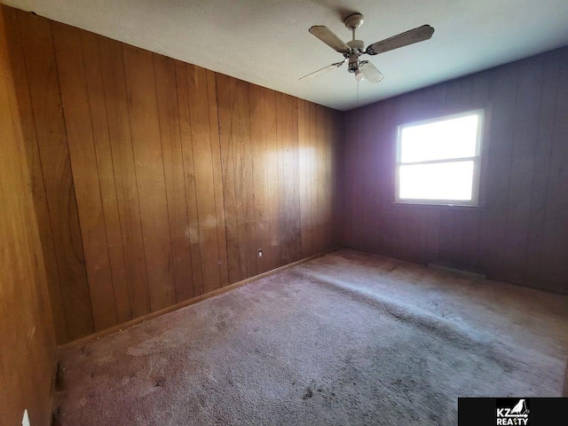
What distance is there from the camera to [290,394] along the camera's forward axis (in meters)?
1.35

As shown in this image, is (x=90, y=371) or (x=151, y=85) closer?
(x=90, y=371)

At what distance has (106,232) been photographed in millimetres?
1949

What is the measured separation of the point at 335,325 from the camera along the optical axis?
2.01 meters

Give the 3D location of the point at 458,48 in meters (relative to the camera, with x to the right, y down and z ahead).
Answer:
(1.71, -1.61, 2.18)

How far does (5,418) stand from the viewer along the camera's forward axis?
0.75m

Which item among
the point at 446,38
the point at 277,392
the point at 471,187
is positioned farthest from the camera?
the point at 471,187

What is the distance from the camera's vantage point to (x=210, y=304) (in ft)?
7.95

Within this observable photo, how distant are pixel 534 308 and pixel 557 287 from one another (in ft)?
1.92

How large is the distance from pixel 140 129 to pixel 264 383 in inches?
91.4

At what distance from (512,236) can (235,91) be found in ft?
12.2

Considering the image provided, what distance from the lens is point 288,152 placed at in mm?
3342

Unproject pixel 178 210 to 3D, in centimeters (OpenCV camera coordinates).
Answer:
(-111, -2, 235)

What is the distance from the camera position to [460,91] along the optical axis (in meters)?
2.85

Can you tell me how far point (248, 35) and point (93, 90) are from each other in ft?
4.51

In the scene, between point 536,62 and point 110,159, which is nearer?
point 110,159

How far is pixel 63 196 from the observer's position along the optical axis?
176cm

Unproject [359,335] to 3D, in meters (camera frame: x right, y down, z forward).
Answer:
(0.64, 1.02, 1.87)

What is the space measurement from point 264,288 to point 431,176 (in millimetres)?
2864

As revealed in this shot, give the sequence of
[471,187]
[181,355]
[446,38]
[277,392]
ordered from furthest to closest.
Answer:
[471,187] → [446,38] → [181,355] → [277,392]

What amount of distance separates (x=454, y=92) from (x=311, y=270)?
3038 mm

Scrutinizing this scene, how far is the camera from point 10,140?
128 centimetres

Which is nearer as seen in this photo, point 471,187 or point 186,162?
point 186,162
